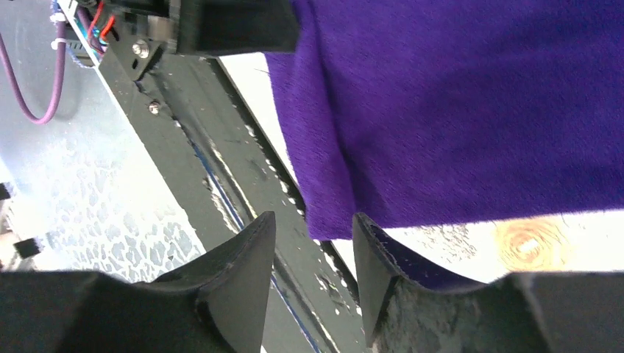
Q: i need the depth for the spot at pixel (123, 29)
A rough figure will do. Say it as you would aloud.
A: Twenty-seven centimetres
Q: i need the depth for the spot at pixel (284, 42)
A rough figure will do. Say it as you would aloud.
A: Eighteen centimetres
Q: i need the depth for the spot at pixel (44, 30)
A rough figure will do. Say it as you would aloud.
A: Thirty-five centimetres
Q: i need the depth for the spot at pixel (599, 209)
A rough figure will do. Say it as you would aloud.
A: Fourteen centimetres
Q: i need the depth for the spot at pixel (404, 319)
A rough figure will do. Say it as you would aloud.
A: Six centimetres
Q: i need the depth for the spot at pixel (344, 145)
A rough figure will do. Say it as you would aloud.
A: Nineteen centimetres
